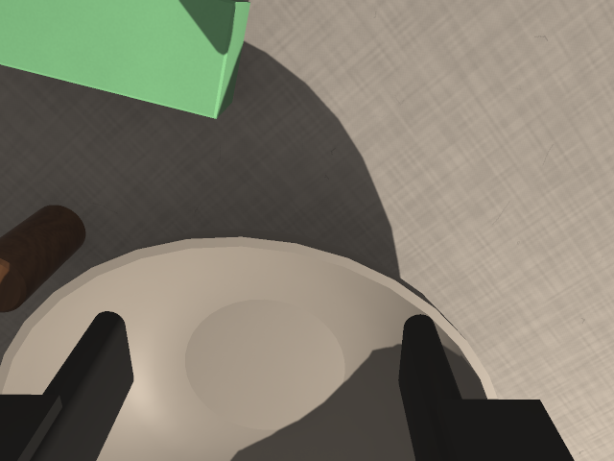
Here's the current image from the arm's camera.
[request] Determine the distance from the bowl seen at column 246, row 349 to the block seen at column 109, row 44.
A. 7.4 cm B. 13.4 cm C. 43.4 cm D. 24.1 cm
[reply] B. 13.4 cm
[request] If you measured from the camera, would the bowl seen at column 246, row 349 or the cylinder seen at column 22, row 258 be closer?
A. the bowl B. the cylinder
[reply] B. the cylinder
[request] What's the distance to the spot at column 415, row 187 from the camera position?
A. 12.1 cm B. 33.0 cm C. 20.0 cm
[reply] C. 20.0 cm
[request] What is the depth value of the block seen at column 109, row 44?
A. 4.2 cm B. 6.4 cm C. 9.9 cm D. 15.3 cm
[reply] D. 15.3 cm
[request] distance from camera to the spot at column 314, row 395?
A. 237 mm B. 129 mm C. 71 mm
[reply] A. 237 mm
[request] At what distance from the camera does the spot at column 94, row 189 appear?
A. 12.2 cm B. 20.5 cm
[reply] B. 20.5 cm
